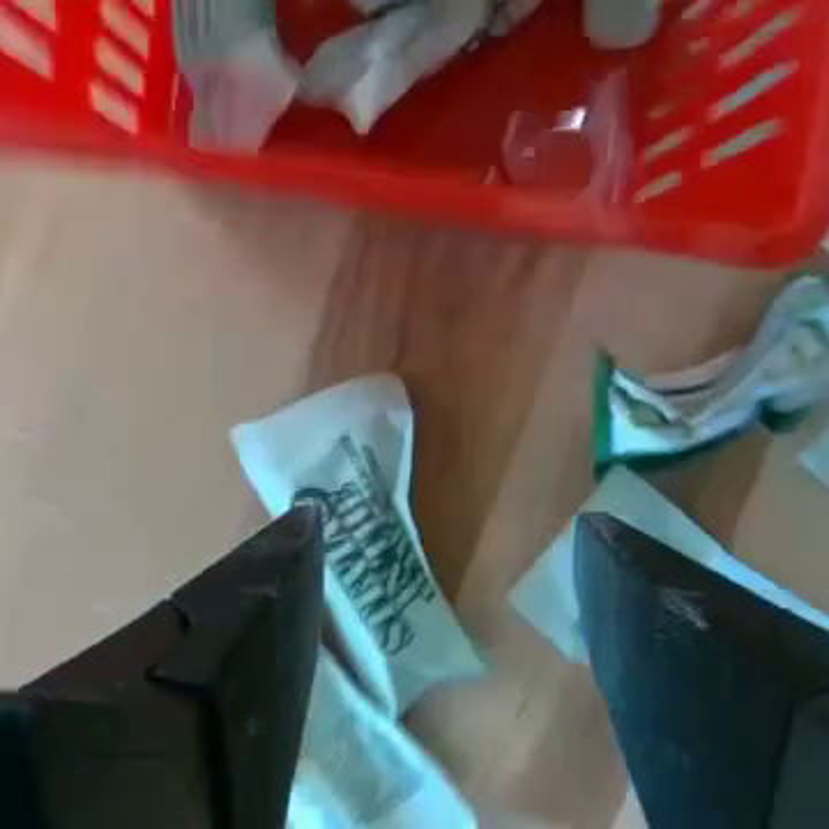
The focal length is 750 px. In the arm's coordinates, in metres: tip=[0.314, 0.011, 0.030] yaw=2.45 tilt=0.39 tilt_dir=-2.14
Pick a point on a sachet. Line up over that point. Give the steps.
Sachet: pixel (369, 553)
Spot straight below the gripper: (455, 528)
Error right in the picture ≈ -0.015 m
Error up in the picture ≈ -0.004 m
Picture right, in the arm's axes = (cos(yaw), sin(yaw)) = (cos(2.45), sin(2.45)) = (-0.770, 0.638)
Picture up, in the arm's axes = (-sin(yaw), cos(yaw)) = (-0.638, -0.770)
Move = error right × picture right + error up × picture up = -0.015 × (-0.770, 0.638) + (-0.004) × (-0.638, -0.770) = (0.014, -0.006) m
Target = tip + move = (0.314, 0.011) + (0.014, -0.006) = (0.328, 0.005) m
Length of the move = √(0.014² + (-0.006)²) = 0.015 m
Lined up already (within 0.02 m)? 0.015 < 0.02, so yes
